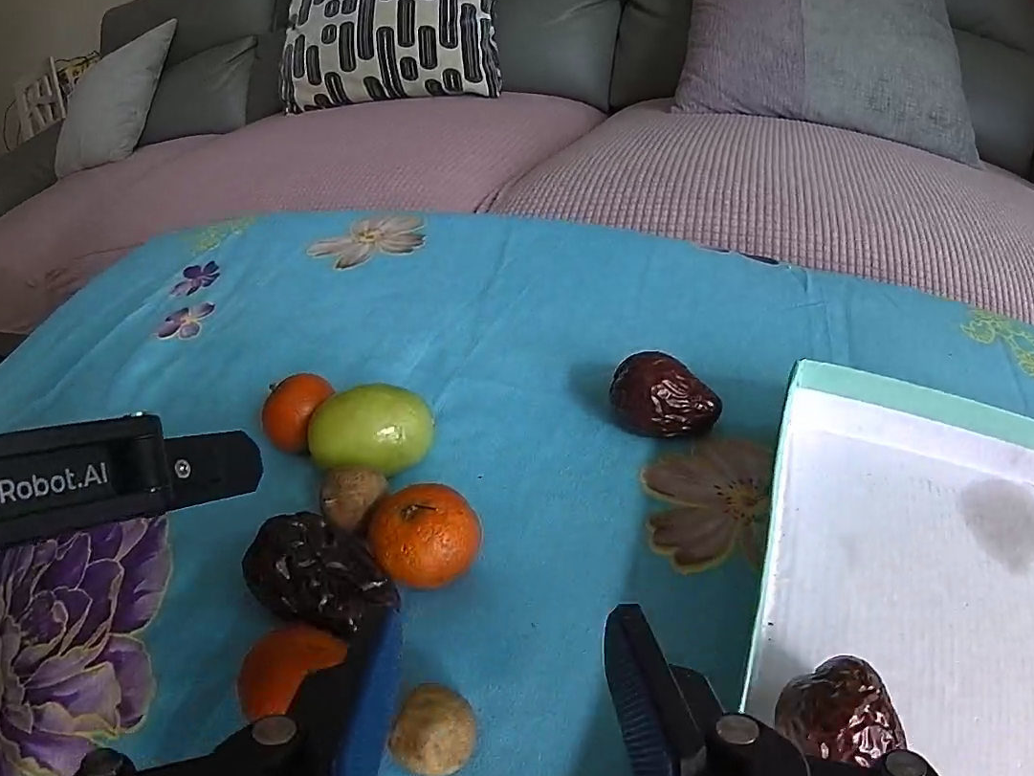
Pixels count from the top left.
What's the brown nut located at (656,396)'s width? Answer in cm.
About 4.1cm.
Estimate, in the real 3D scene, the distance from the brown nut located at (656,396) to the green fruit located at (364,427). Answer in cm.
About 11.2cm.
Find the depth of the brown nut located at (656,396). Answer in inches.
About 8.6in.
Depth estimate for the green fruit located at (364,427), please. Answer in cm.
About 21.9cm.
